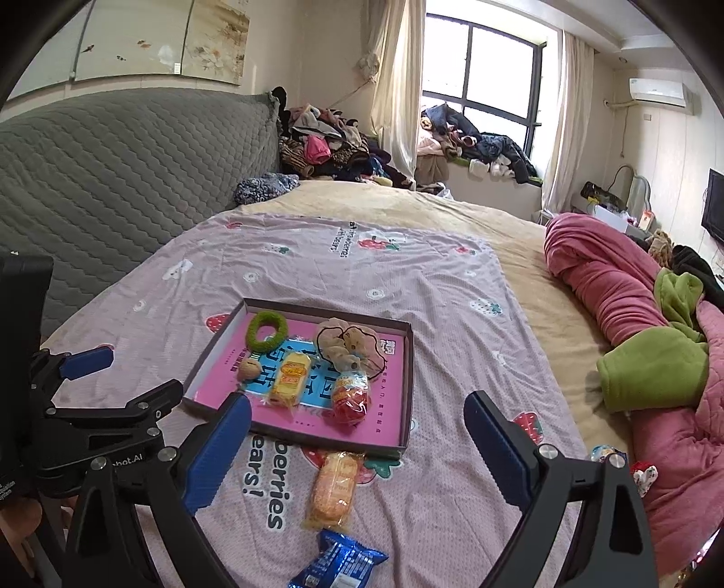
Distance from camera to point (313,93): does it exceed 200 in? (Y/N)
N
Next: point (370,487) or point (291,195), which is closer to the camera?
Point (370,487)
Tell me the distance from the camera to point (492,129).
97.1 in
Is point (264,302) further away from the camera than point (467,257)? (Y/N)
N
How far back from the lens is point (172,453)?
2.6 in
how far point (264,302) from point (492,129)
135.3 in
How far is point (313,93) to point (467,257)?
93.9 in
